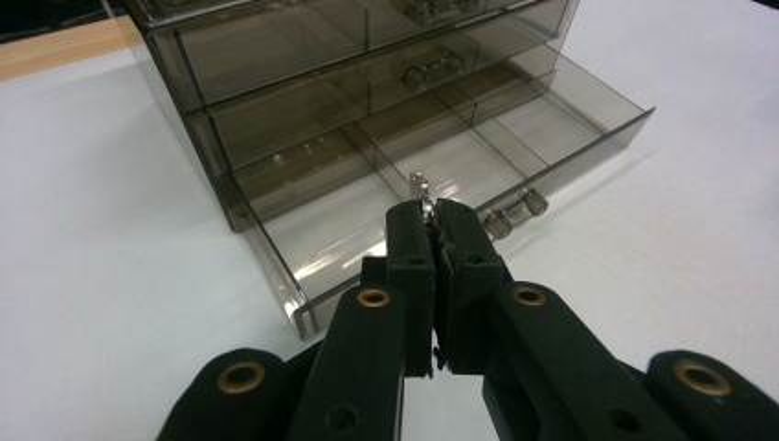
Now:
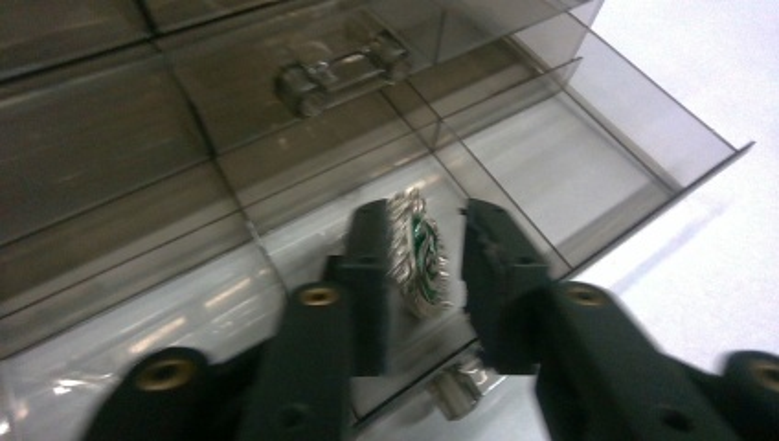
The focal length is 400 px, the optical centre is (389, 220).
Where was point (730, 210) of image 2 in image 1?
[656, 154]
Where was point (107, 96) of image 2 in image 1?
[344, 77]
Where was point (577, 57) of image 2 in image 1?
[553, 70]
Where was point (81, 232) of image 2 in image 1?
[279, 169]
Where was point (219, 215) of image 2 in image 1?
[352, 160]
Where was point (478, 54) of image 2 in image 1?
[492, 72]
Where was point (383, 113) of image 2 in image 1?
[437, 106]
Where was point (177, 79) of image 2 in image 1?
[369, 71]
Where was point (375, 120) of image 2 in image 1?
[434, 110]
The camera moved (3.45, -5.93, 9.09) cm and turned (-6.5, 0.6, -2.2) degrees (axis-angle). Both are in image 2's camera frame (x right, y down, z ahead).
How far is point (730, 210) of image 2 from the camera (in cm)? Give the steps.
Match in image 1: (656, 154)
Lens distortion: small
Without the rotation = (656, 154) rotated by (6.5, -0.6, 2.2) degrees = (660, 117)
Shift in y = 117 - 210 = -93 px
Pixels from centre = 117 - 220 = -103 px
Depth = (focal length * move down - pixels from centre * move ahead) / shift = (400 * (-5.93) - (-103) * 9.09) / (-93) = (-2372 - (-936.27)) / (-93) = -1435.73 / (-93) = 15.4 cm
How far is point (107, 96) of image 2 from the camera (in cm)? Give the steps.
Match in image 1: (344, 77)
Lens distortion: small
Without the rotation = (344, 77) rotated by (6.5, -0.6, 2.2) degrees = (344, 21)
Shift in x = 344 - 107 = 237 px
Pixels from centre = 344 - 389 = -45 px
Depth = (focal length * move right - pixels from centre * move ahead) / shift = (400 * 3.45 - (-45) * 9.09) / 237 = (1380 - (-409.05)) / 237 = 1789.05 / 237 = 7.5 cm
